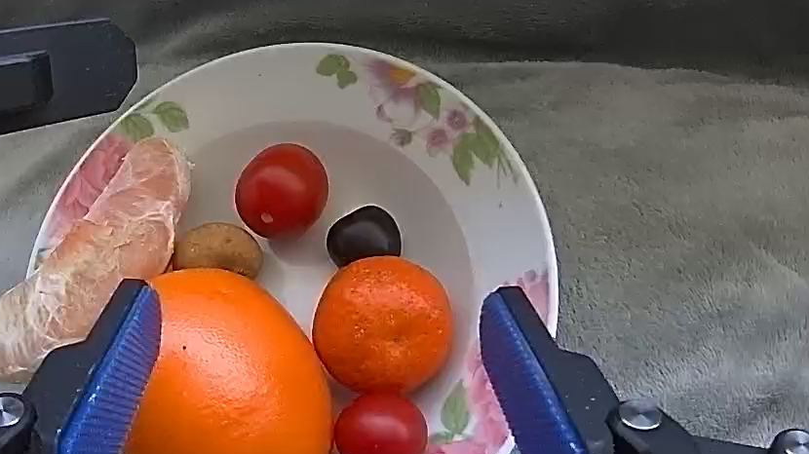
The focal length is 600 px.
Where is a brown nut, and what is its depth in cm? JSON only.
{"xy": [227, 247], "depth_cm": 18.9}
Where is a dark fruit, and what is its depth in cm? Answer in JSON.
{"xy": [368, 230], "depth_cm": 18.7}
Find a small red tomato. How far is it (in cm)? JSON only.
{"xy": [282, 190], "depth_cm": 19.1}
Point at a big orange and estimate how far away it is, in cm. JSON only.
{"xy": [233, 424], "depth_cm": 12.9}
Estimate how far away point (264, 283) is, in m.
0.202
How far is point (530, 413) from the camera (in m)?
0.083
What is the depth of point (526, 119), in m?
0.211
